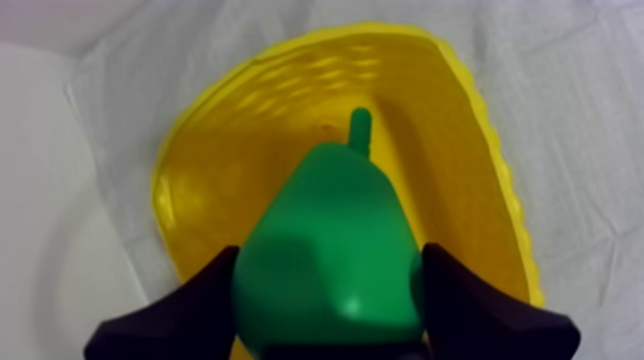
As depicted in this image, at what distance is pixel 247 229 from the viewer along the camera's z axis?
286 millimetres

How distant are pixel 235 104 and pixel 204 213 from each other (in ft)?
0.262

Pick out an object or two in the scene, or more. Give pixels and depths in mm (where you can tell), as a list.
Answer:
- pear (331, 230)
- yellow basket (478, 153): 172 mm

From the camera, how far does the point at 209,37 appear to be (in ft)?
1.071

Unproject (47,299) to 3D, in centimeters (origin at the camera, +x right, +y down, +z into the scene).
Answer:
(-24.9, 10.6, 25.6)

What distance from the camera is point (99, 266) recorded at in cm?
33.3

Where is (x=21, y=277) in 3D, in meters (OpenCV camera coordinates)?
(-0.263, 0.083, 0.238)

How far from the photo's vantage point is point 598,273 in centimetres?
24.8

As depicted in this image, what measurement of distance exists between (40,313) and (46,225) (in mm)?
88

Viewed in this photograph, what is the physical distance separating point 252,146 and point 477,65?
0.192 meters

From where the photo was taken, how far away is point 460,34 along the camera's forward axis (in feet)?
0.884

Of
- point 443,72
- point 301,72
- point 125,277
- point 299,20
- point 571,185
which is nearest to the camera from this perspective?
point 443,72

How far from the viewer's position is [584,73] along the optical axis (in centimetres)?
24.2

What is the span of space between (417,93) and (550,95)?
0.127 meters

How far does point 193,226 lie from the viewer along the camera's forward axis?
239 millimetres

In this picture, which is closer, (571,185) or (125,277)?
(571,185)

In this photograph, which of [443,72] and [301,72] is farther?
[301,72]

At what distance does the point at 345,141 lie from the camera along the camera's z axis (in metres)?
0.297
